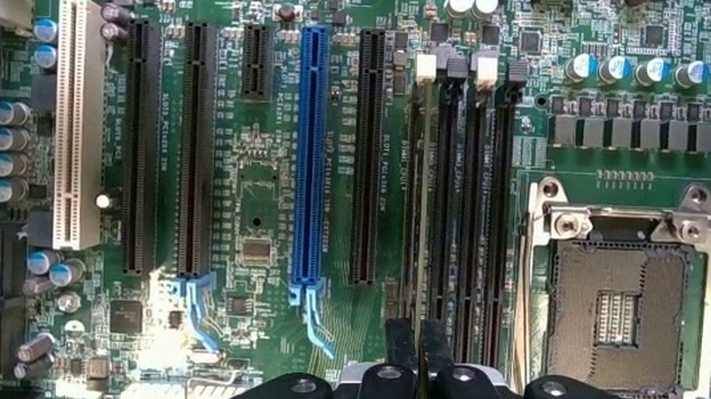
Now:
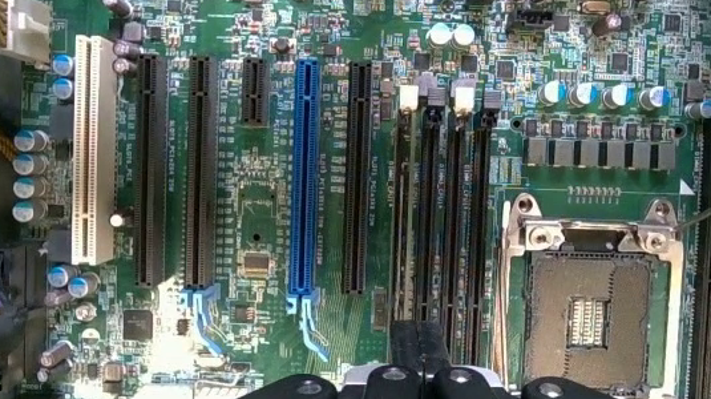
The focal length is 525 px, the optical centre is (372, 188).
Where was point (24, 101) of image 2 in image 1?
[4, 71]
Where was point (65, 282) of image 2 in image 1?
[46, 269]
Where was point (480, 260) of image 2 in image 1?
[501, 249]
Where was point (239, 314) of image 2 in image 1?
[237, 306]
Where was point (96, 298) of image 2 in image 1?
[80, 287]
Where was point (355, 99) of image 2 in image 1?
[367, 70]
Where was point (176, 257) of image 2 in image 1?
[168, 243]
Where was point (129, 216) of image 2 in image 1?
[117, 197]
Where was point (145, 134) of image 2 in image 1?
[135, 108]
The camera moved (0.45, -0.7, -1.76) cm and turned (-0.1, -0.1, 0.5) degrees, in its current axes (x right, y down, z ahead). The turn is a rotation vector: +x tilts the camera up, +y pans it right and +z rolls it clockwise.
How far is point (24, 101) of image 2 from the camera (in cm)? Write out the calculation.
Match in image 1: (4, 71)
Lens distortion: small
With the camera's turn undone = (4, 71) rotated by (0.1, 0.1, -0.5) degrees = (4, 73)
Shift in y = 73 - 101 = -28 px
Pixels from centre = 73 - 188 = -115 px
Depth = (focal length × move down - pixels from centre × move ahead) / shift = (525 × (-0.7) - (-115) × (-1.76)) / (-28) = (-367.5 - 202.4) / (-28) = -569.9 / (-28) = 20.4 cm
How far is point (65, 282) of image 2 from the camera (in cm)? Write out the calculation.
Match in image 1: (46, 269)
Lens distortion: small
With the camera's turn undone = (46, 269) rotated by (0.1, 0.1, -0.5) degrees = (48, 271)
Shift in x = 48 - 65 = -17 px
Pixels from centre = 48 - 372 = -324 px
Depth = (focal length × move right - pixels from centre × move ahead) / shift = (525 × 0.45 - (-324) × (-1.76)) / (-17) = (236.25 - 570.24) / (-17) = -333.99 / (-17) = 19.6 cm
